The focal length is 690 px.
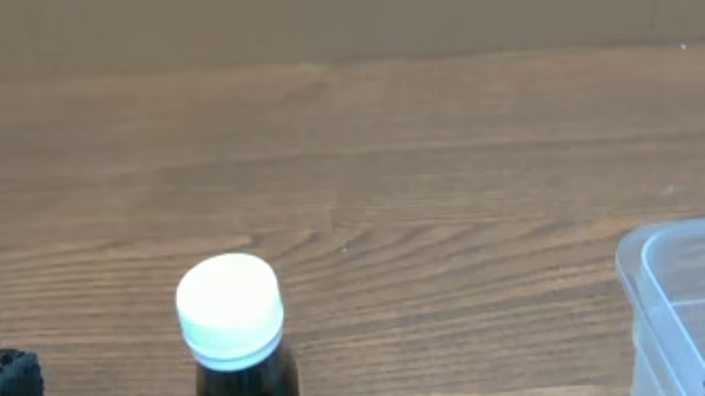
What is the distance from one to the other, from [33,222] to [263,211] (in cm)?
14.6

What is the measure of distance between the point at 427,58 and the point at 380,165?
0.574 feet

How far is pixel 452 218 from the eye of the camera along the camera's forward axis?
40.8 centimetres

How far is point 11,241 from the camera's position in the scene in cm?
42.3

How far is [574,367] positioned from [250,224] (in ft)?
0.660

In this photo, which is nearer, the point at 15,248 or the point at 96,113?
the point at 15,248

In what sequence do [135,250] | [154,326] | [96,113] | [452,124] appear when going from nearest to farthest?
[154,326], [135,250], [452,124], [96,113]

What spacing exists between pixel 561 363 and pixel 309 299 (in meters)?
0.127

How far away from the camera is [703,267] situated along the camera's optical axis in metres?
0.229

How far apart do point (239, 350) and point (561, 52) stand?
47.8cm

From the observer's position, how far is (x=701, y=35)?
58.4cm

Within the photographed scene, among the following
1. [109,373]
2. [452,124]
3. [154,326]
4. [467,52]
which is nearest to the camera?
[109,373]

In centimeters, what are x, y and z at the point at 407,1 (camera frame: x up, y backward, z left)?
(16.6, -57.0, -4.7)

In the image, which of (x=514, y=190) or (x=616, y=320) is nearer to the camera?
(x=616, y=320)

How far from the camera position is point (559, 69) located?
56.2 cm

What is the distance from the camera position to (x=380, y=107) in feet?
1.733

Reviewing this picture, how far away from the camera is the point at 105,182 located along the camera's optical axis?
471 millimetres

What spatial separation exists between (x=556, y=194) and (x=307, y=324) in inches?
6.89

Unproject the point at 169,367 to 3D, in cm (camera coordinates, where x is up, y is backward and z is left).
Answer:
(-7.8, -33.0, 8.5)

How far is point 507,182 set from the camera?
17.05 inches

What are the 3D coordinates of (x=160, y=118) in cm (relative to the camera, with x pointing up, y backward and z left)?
(6.3, -54.3, 15.0)

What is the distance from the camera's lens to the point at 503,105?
51.6 cm

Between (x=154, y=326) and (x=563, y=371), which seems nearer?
(x=563, y=371)
